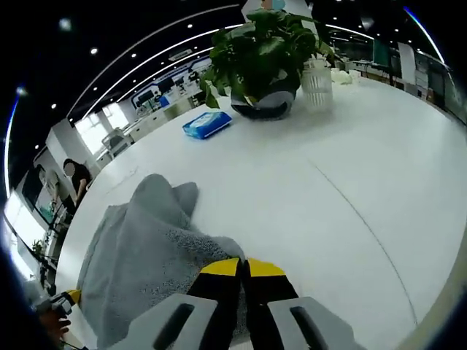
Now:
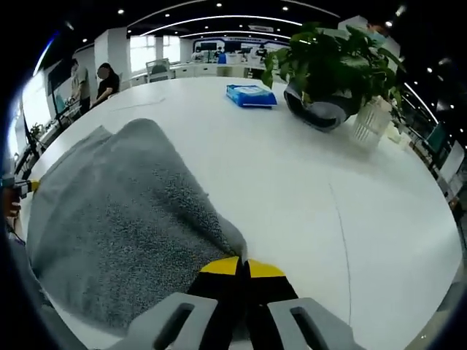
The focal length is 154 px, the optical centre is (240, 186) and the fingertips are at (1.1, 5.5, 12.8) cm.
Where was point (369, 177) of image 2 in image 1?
[344, 132]
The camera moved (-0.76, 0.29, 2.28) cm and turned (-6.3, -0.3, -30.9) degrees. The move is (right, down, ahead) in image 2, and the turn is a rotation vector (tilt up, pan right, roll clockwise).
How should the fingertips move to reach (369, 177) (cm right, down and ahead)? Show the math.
Same point in image 1: (344, 132)
Lens distortion: too large to triangulate
Estimated depth ≈ 22.0 cm
Right of the camera ≈ 25.1 cm
Down from the camera ≈ -1.7 cm
Offset = (right, down, depth) - fingertips = (25.1, -1.7, 22.0) - (1.1, 5.5, 12.8) = (24.0, -7.2, 9.2) cm
If I closed now, would that point be between the fingertips? no
